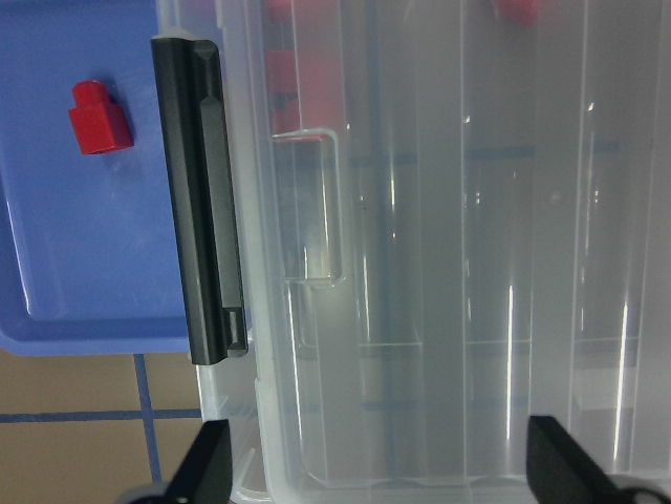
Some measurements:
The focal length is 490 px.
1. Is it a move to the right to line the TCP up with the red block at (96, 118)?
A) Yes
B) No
B
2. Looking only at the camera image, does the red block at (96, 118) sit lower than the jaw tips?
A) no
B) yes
A
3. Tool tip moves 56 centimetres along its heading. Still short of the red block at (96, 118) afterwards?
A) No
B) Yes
A
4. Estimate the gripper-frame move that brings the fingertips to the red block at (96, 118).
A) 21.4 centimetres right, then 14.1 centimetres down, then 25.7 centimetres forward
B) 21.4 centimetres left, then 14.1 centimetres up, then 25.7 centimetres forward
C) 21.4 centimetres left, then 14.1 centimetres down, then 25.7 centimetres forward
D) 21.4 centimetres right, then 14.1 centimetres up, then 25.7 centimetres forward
B
